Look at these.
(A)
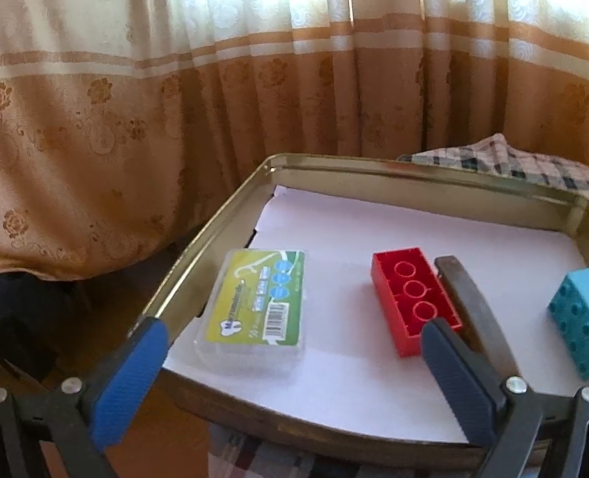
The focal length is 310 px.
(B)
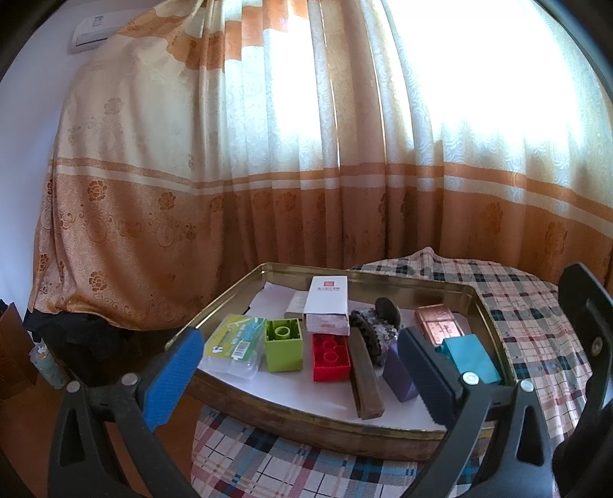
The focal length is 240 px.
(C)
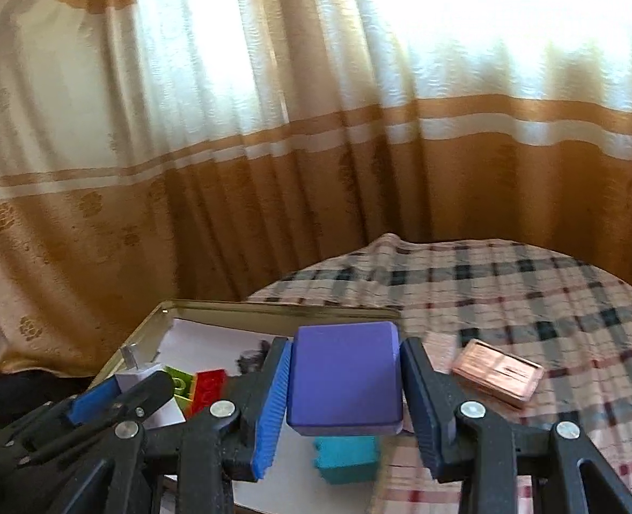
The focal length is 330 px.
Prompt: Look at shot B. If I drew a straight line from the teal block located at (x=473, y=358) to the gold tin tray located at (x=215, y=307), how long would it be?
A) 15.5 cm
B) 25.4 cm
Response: B

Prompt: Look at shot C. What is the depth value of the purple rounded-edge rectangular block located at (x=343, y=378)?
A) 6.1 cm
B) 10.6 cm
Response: B

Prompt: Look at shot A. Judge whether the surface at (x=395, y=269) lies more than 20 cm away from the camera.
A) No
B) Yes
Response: A

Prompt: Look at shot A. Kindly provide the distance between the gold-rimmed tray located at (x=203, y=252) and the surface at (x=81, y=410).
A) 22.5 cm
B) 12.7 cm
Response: B

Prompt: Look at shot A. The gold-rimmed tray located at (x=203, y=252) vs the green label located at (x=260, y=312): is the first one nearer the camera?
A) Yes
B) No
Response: B

